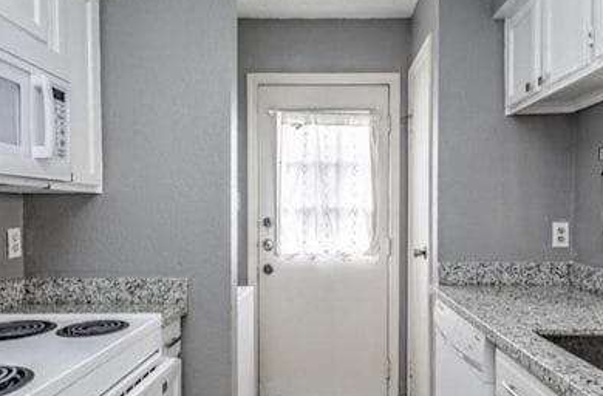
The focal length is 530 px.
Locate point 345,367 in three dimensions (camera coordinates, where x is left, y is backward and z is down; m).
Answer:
(-0.28, -3.30, 1.09)

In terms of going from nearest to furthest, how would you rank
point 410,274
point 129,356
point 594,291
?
point 129,356 → point 594,291 → point 410,274

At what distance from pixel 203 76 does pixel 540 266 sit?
1699 mm

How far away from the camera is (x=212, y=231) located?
214 centimetres

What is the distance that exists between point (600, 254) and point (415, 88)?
4.76 feet

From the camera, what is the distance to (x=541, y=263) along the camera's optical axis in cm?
236

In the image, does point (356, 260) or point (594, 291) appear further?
point (356, 260)

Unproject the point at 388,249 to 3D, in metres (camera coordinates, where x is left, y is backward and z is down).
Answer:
(-0.56, -3.31, 0.33)

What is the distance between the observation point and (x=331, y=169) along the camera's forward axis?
3.36 metres

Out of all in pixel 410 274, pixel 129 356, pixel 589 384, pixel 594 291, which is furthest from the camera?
pixel 410 274

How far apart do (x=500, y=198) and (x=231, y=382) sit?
1.46m

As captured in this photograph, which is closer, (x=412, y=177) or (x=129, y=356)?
(x=129, y=356)

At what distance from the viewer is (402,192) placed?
333 cm

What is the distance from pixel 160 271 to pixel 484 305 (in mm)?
1272

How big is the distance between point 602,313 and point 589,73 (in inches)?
30.4

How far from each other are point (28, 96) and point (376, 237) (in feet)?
7.31

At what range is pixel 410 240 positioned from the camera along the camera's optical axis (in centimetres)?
321

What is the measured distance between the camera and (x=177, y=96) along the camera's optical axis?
217cm

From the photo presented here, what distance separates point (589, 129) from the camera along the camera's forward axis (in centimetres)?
225

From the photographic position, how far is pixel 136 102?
2180 millimetres

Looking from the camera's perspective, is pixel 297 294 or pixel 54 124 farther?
pixel 297 294

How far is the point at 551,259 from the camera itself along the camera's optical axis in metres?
2.36

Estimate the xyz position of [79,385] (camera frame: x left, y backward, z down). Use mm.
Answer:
(513, -1210, 437)
